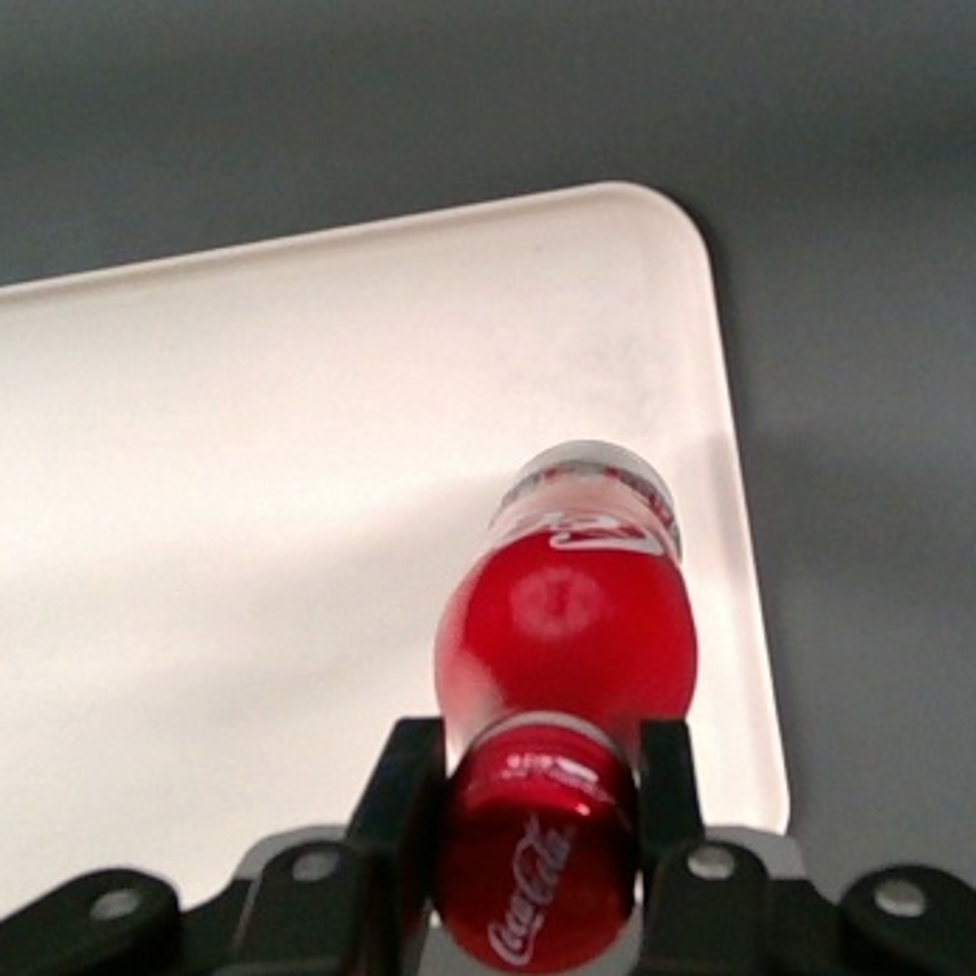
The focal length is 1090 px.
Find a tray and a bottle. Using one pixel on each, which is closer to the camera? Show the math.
Tray: pixel (119, 540), depth ≈ 41.4 cm
Bottle: pixel (565, 633), depth ≈ 18.1 cm
Comparison: 18.1 < 41.4
Closer: bottle
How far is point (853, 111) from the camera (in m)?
0.382
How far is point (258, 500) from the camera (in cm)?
40.9
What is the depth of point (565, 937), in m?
0.134
